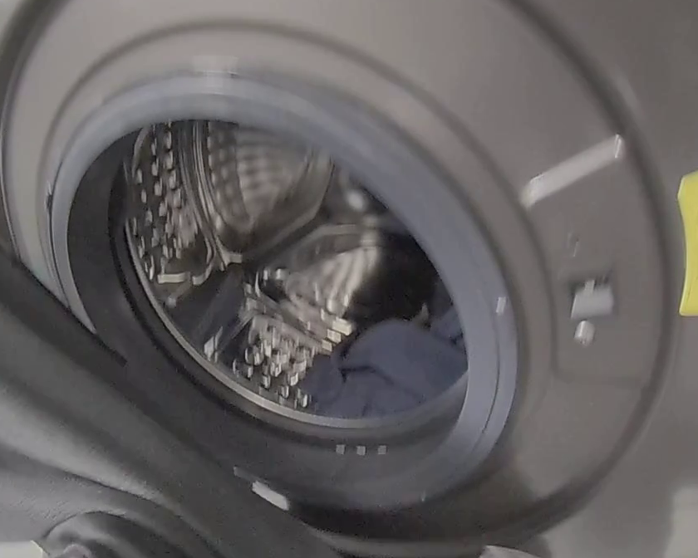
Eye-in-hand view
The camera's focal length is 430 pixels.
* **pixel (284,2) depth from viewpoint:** 15.3 cm
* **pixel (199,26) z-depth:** 16.8 cm
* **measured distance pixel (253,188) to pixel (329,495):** 38.6 cm
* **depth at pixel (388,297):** 61.9 cm
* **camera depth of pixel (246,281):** 62.7 cm
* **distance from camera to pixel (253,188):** 55.1 cm
